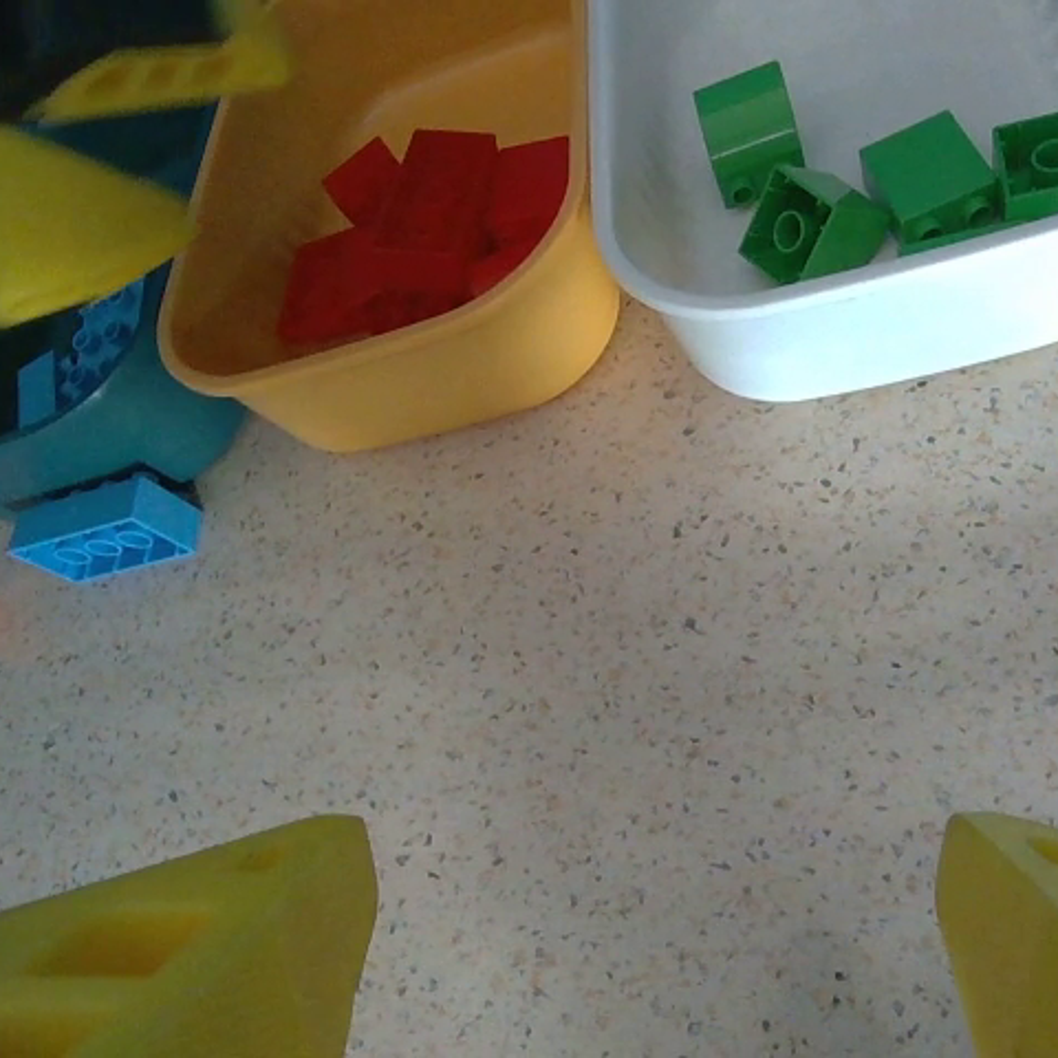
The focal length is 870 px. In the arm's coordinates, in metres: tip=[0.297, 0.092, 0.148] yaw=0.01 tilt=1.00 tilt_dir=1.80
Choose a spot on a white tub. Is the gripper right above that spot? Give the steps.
White tub: pixel (873, 67)
Spot straight below the gripper: (840, 942)
Gap right in the image ≈ 0.049 m
Gap up in the image ≈ 0.299 m
Image right, in the arm's axes = (cos(yaw), sin(yaw)) = (cos(0.01), sin(0.01)) = (1.000, 0.010)
Image up, in the arm's axes = (-sin(yaw), cos(yaw)) = (-0.010, 1.000)
Move = gap right · image right + gap up · image up = 0.049 · (1.000, 0.010) + 0.299 · (-0.010, 1.000) = (0.046, 0.299) m
Target = tip + move = (0.297, 0.092) + (0.046, 0.299) = (0.343, 0.391) m
Length of the move = √(0.046² + 0.299²) = 0.303 m
Lined up (within 0.02 m)? 0.303 ≥ 0.02, so no
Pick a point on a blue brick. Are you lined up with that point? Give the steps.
Blue brick: pixel (120, 527)
Spot straight below the gripper: (840, 942)
Gap right in the image ≈ -0.250 m
Gap up in the image ≈ 0.147 m
Image right, in the arm's axes = (cos(yaw), sin(yaw)) = (cos(0.01), sin(0.01)) = (1.000, 0.010)
Image up, in the arm's axes = (-sin(yaw), cos(yaw)) = (-0.010, 1.000)
Move = gap right · image right + gap up · image up = -0.250 · (1.000, 0.010) + 0.147 · (-0.010, 1.000) = (-0.251, 0.144) m
Target = tip + move = (0.297, 0.092) + (-0.251, 0.144) = (0.046, 0.236) m
Length of the move = √((-0.251)² + 0.144²) = 0.289 m
Lined up (within 0.02 m)? 0.289 ≥ 0.02, so no
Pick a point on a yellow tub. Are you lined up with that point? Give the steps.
Yellow tub: pixel (384, 67)
Spot straight below the gripper: (840, 942)
Gap right in the image ≈ -0.169 m
Gap up in the image ≈ 0.387 m
Image right, in the arm's axes = (cos(yaw), sin(yaw)) = (cos(0.01), sin(0.01)) = (1.000, 0.010)
Image up, in the arm's axes = (-sin(yaw), cos(yaw)) = (-0.010, 1.000)
Move = gap right · image right + gap up · image up = -0.169 · (1.000, 0.010) + 0.387 · (-0.010, 1.000) = (-0.173, 0.385) m
Target = tip + move = (0.297, 0.092) + (-0.173, 0.385) = (0.124, 0.477) m
Length of the move = √((-0.173)² + 0.385²) = 0.422 m
Lined up (within 0.02 m)? 0.422 ≥ 0.02, so no
